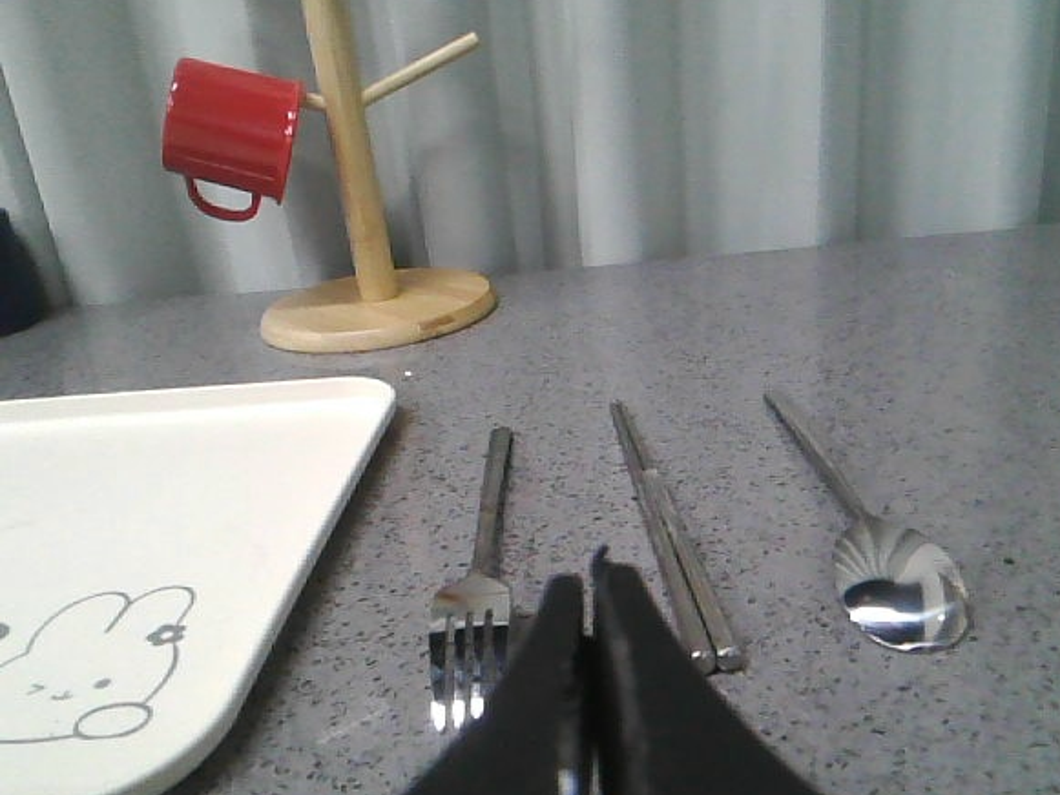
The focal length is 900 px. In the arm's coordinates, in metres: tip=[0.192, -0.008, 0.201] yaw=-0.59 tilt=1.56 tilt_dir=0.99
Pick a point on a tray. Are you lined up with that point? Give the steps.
Tray: at (168, 516)
Going straight down, the gripper lands: below the picture
Error right in the picture: about -0.176 m
Error up in the picture: about 0.214 m
Picture right, in the arm's axes = (cos(yaw), sin(yaw)) = (cos(-0.59), sin(-0.59)) = (0.831, -0.556)
Picture up, in the arm's axes = (-sin(yaw), cos(yaw)) = (0.556, 0.831)
Move = error right * picture right + error up * picture up = -0.176 * (0.831, -0.556) + 0.214 * (0.556, 0.831) = (-0.027, 0.276) m
New position = tip + move = (0.192, -0.008) + (-0.027, 0.276) = (0.165, 0.268) m
Length of the move = sqrt((-0.027)^2 + 0.276^2) = 0.277 m
Lined up (within 0.02 m)? 0.277 >= 0.02, so no
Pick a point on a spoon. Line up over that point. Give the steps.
Spoon: at (898, 584)
Going straight down, the gripper lands: below the picture
Error right in the picture: about 0.081 m
Error up in the picture: about 0.131 m
Picture right, in the arm's axes = (cos(yaw), sin(yaw)) = (cos(-0.59), sin(-0.59)) = (0.831, -0.556)
Picture up, in the arm's axes = (-sin(yaw), cos(yaw)) = (0.556, 0.831)
Move = error right * picture right + error up * picture up = 0.081 * (0.831, -0.556) + 0.131 * (0.556, 0.831) = (0.140, 0.064) m
New position = tip + move = (0.192, -0.008) + (0.140, 0.064) = (0.332, 0.056) m
Length of the move = sqrt(0.140^2 + 0.064^2) = 0.154 m
Already lined up (within 0.02 m)? 0.154 >= 0.02, so no
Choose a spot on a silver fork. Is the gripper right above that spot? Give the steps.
Silver fork: at (467, 608)
Going straight down, the gripper lands: below the picture
Error right in the picture: about -0.046 m
Error up in the picture: about 0.126 m
Picture right, in the arm's axes = (cos(yaw), sin(yaw)) = (cos(-0.59), sin(-0.59)) = (0.831, -0.556)
Picture up, in the arm's axes = (-sin(yaw), cos(yaw)) = (0.556, 0.831)
Move = error right * picture right + error up * picture up = -0.046 * (0.831, -0.556) + 0.126 * (0.556, 0.831) = (0.032, 0.130) m
New position = tip + move = (0.192, -0.008) + (0.032, 0.130) = (0.224, 0.122) m
Length of the move = sqrt(0.032^2 + 0.130^2) = 0.134 m
Lined up (within 0.02 m)? 0.134 >= 0.02, so no
